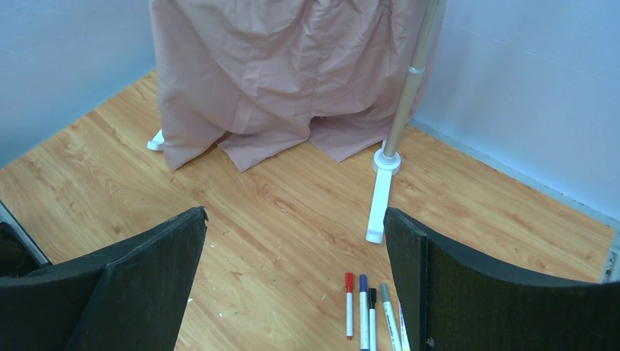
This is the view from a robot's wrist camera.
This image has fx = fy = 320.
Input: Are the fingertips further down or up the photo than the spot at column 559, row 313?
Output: up
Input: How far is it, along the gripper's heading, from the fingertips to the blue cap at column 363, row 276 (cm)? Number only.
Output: 13.8
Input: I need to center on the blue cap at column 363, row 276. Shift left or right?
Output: right
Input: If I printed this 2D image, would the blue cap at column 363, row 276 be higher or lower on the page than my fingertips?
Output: lower
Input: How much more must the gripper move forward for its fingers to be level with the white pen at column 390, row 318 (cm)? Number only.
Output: 6.9
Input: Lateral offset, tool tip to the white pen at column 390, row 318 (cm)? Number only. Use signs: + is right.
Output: 14.1
